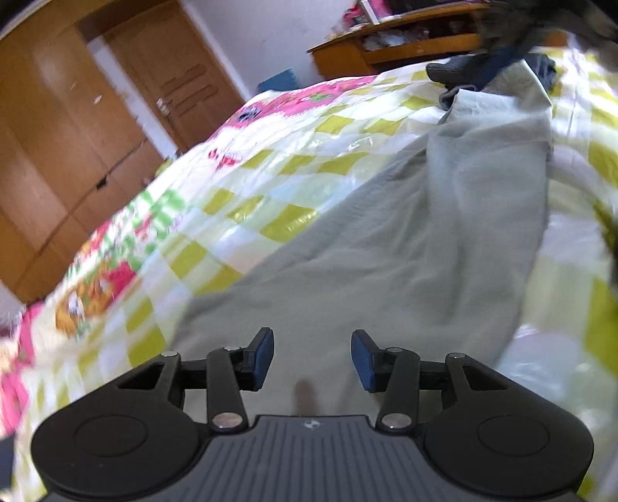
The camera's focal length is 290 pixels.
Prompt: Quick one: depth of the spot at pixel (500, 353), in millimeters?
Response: around 124 mm

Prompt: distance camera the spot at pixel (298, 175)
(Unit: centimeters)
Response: around 39.5 cm

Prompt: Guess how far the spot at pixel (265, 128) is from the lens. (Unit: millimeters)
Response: around 676 mm

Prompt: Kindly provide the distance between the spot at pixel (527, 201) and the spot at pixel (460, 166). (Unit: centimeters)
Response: around 8.0 cm

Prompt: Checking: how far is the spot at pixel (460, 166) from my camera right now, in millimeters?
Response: around 236 mm

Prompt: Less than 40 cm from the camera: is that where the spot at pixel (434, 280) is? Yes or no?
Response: yes

